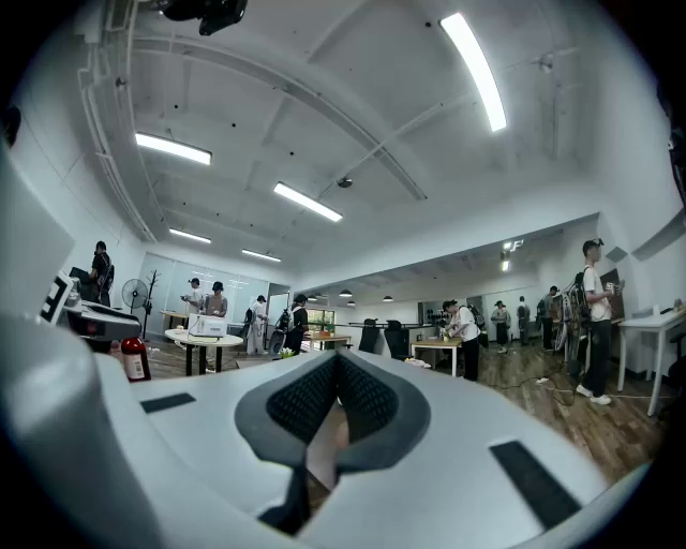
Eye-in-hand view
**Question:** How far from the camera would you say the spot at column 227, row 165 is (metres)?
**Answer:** The spot at column 227, row 165 sits about 2.413 metres away.

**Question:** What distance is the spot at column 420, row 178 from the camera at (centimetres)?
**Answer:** 249.1 centimetres from the camera.

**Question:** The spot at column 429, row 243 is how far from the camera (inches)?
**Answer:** Looks like 105.0 inches.

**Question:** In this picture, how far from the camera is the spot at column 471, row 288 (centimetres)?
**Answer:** I'd estimate 468.1 centimetres.

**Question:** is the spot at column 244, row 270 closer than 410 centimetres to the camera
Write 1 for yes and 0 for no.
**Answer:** 0

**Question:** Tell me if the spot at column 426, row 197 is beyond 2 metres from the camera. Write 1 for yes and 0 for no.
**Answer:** 1

